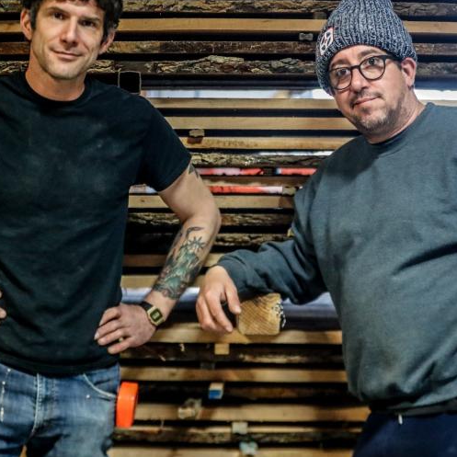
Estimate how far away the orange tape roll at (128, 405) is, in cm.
226.8
